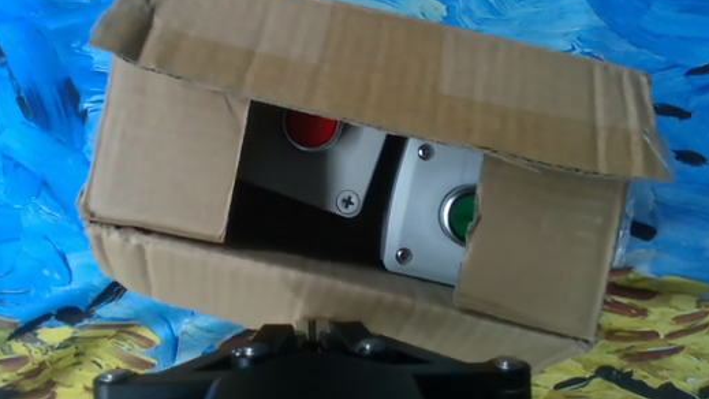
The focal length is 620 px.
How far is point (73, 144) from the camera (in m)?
0.380
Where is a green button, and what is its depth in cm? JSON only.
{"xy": [461, 211], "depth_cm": 29.2}
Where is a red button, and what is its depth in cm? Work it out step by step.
Position in the image: (309, 127)
Edge pixels: (284, 127), (335, 138)
Apparent span = sqrt((335 - 284)**2 + (138 - 127)**2) = 52 px
Actual span ~ 2.4 cm
Depth = focal length * actual span / apparent span = 620 * 2.4 / 52 = 28.6 cm
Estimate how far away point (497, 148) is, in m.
0.215
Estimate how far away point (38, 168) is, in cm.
37.8
